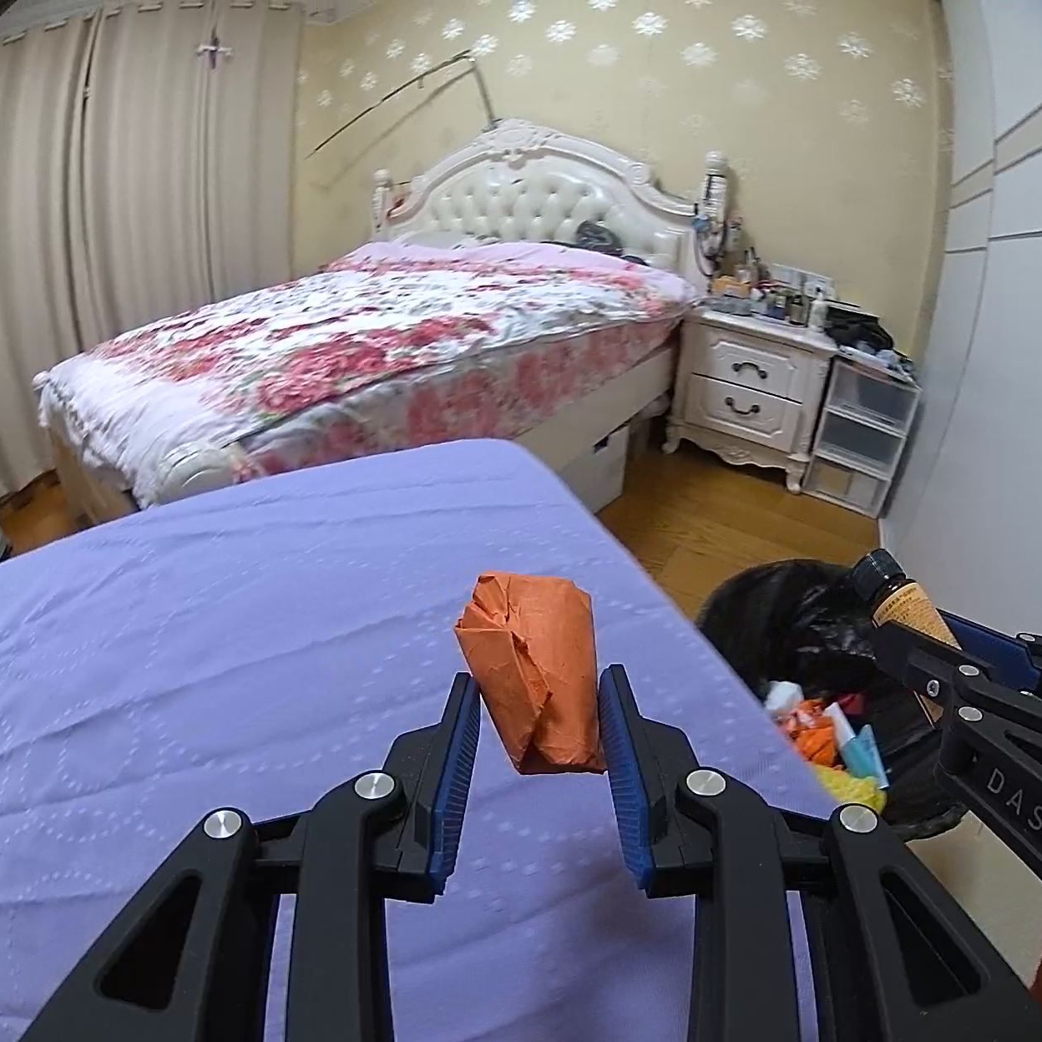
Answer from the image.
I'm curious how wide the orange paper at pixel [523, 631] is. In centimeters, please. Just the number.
3.0

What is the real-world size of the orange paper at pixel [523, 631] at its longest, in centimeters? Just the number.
5.0

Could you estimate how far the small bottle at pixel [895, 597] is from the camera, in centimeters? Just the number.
15.2

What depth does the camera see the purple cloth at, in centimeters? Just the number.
23.5

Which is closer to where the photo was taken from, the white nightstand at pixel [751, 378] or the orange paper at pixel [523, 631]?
orange paper

